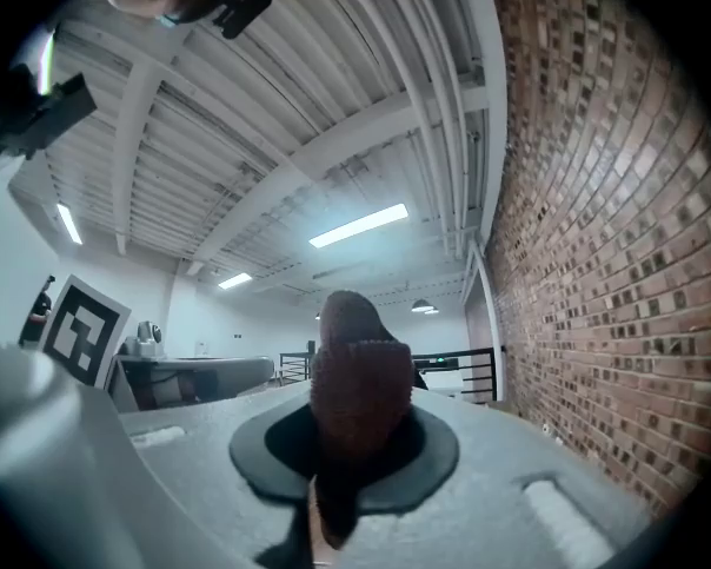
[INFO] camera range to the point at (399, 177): 190.3 cm
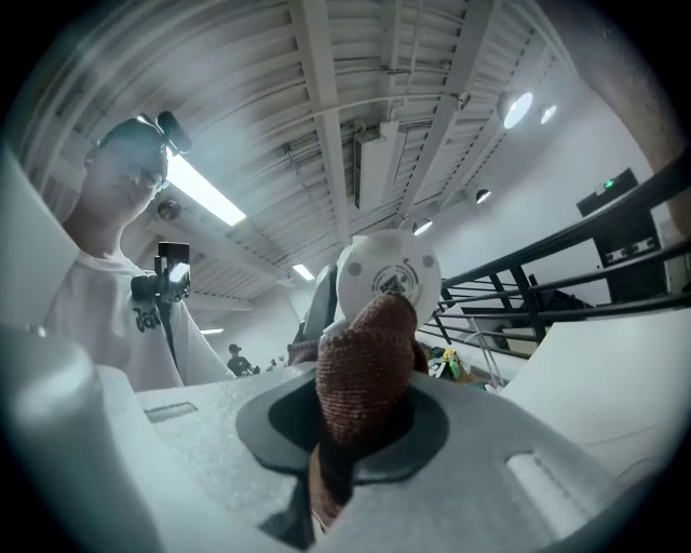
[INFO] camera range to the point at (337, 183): 195.8 cm
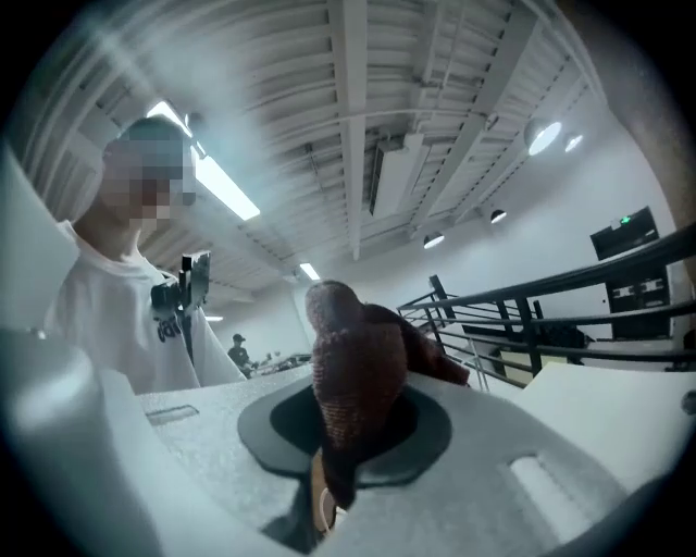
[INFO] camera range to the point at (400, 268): 486.8 cm
